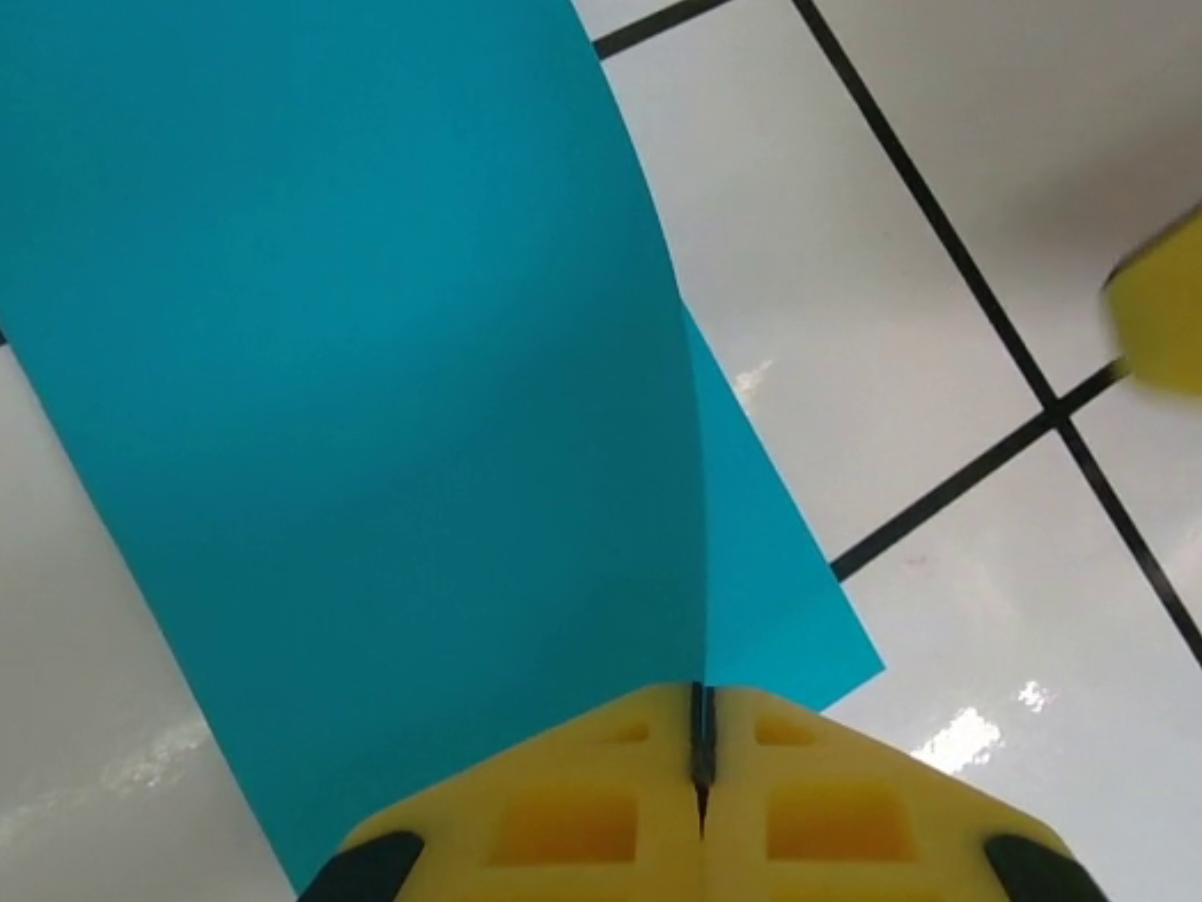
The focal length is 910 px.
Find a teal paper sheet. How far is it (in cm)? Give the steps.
Pixel: (315, 249)
Edge pixels: (61, 434), (637, 165)
Size in pixels = sqrt((637 - 61)**2 + (434 - 165)**2) = 636 px
Real size ~ 9.9 cm
Depth = focal length * real size / size in pixels = 910 * 9.9 / 636 = 14.2 cm
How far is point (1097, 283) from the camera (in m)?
0.179
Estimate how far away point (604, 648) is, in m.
0.145
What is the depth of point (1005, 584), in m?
0.165
